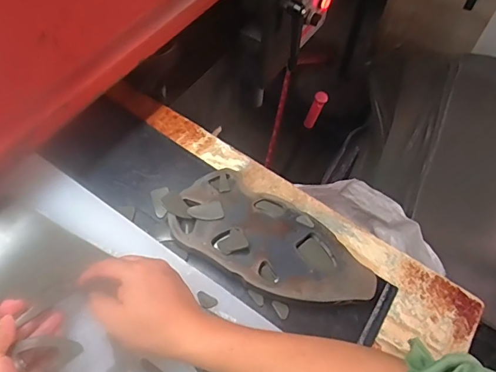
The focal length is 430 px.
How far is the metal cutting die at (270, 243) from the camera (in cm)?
49.1
